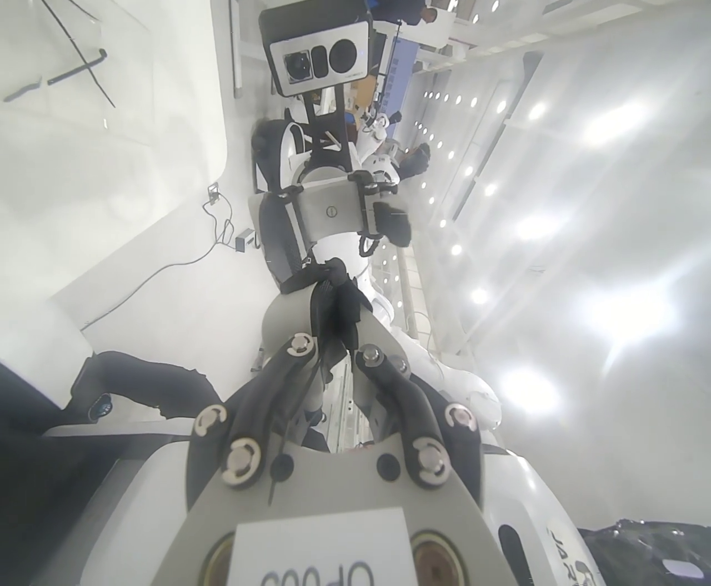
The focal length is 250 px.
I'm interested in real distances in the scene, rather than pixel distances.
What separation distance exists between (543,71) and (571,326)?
14.948 ft

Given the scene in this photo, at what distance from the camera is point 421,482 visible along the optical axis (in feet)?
0.18

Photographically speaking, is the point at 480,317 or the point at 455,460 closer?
the point at 455,460

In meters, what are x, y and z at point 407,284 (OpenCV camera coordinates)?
(1.701, -0.161, 6.401)

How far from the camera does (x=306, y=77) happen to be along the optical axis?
162 mm

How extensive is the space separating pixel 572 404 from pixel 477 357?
1.57 m

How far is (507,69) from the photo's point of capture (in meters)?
5.01

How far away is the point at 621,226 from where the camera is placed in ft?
10.84

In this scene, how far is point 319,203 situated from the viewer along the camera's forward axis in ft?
0.59

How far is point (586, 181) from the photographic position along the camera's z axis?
3712 mm

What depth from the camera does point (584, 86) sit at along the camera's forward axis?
387.9 cm

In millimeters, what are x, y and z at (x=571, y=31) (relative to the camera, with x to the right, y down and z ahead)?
(3774, -4277, 4069)

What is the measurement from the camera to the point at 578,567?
0.29 m

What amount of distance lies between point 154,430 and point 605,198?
208.36 inches

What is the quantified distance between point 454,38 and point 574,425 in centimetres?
752.5

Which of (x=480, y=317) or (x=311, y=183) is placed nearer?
(x=311, y=183)

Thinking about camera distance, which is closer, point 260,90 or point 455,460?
point 455,460
